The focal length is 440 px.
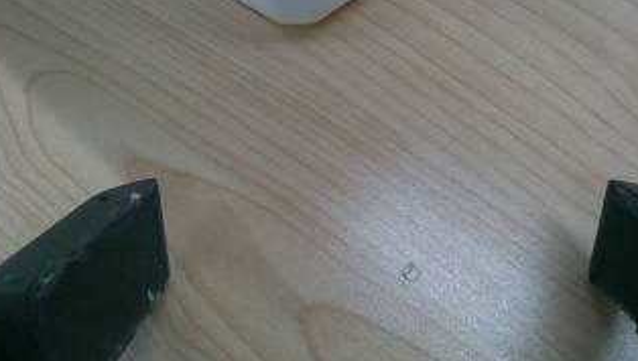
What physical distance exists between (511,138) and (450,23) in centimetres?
4.1

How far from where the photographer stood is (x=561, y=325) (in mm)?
91

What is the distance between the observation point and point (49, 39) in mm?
132

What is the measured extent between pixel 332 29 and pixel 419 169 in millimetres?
51

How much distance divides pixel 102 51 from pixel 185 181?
0.168 feet

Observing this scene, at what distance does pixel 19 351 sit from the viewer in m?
0.06

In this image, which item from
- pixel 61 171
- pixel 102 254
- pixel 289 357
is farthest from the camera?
pixel 61 171

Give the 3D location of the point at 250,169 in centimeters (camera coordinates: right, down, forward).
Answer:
(-1.7, -0.3, 11.0)

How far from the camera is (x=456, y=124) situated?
113mm

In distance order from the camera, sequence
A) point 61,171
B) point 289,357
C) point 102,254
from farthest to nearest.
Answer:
point 61,171, point 289,357, point 102,254

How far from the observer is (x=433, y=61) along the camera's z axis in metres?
0.12

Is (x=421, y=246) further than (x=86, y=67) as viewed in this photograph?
No

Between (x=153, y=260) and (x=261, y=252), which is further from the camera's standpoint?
(x=261, y=252)

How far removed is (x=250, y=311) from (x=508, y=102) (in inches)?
3.30

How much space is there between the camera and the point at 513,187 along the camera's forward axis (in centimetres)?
10.5

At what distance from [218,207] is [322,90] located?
0.137 ft

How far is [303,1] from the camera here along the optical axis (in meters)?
0.12

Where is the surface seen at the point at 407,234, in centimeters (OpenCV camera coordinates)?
(2.1, 1.2, 10.2)

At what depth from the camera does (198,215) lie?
0.11 metres

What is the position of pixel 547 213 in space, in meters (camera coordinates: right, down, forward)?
(0.054, 0.008, 0.102)

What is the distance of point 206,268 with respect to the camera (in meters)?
0.10

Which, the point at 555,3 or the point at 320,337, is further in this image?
the point at 555,3

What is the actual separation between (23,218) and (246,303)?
0.06 metres
